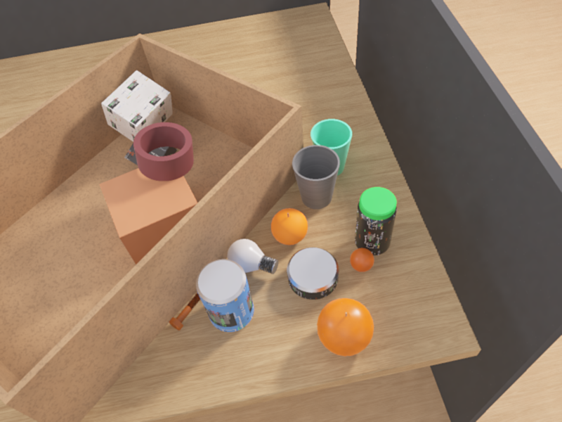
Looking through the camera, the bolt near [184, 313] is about 31.6 inches away.
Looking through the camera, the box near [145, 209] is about 32.5 inches away.
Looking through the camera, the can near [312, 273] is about 31.8 inches away.
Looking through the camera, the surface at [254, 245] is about 32.9 inches away.
